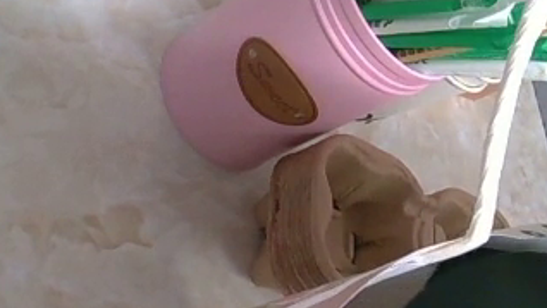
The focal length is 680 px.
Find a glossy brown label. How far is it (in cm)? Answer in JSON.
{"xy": [276, 92], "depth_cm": 37.5}
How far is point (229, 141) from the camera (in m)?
0.42
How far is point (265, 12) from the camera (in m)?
0.37
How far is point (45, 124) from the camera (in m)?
0.38
